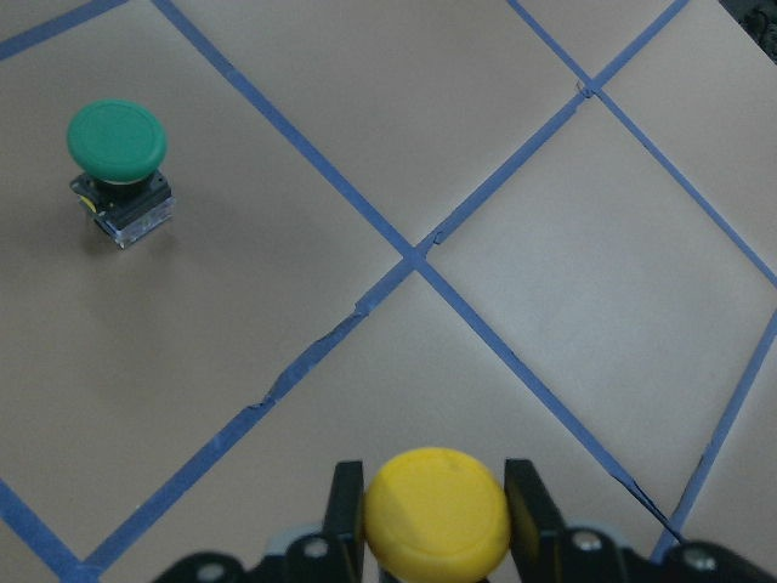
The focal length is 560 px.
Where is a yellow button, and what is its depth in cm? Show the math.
Pixel: (435, 504)
Endpoints: (364, 515), (508, 515)
Size in pixels = 508 − 364 = 144 px
True size ≈ 3.5 cm
Distance = focal length × true size ÷ size in pixels = 560 × 3.5 ÷ 144 = 13.6 cm
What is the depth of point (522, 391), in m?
0.347
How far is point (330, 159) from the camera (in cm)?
35.1
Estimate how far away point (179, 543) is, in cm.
26.1
